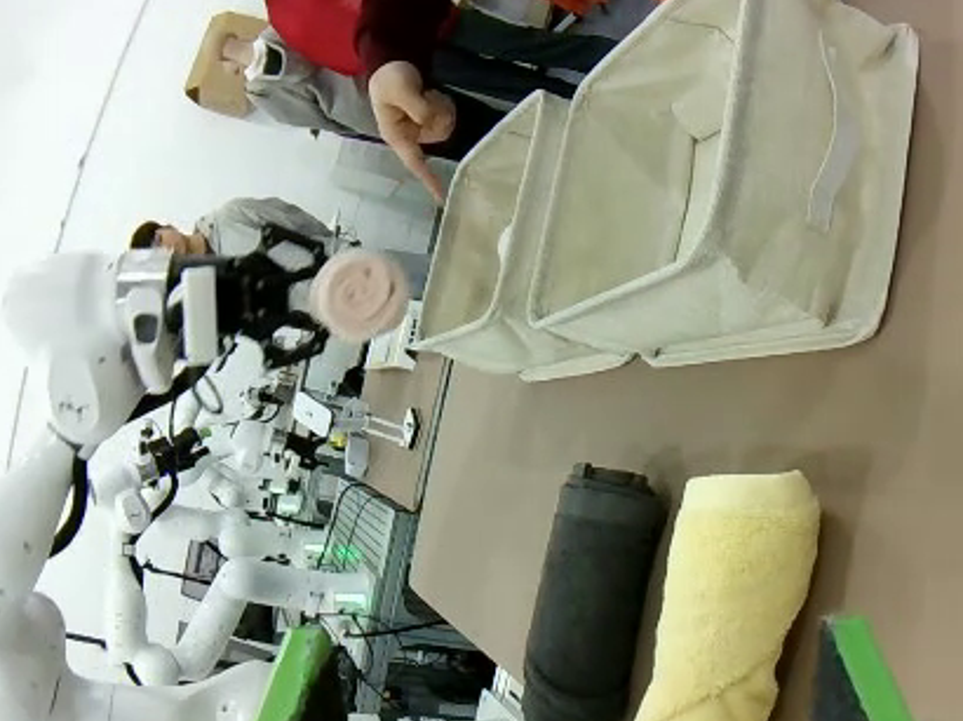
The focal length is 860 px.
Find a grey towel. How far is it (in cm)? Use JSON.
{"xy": [588, 604], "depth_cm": 59.5}
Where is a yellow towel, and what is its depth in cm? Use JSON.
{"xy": [719, 651], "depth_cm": 44.0}
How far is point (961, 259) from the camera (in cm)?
43.0
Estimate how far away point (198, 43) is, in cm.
399.1
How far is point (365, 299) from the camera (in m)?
0.69
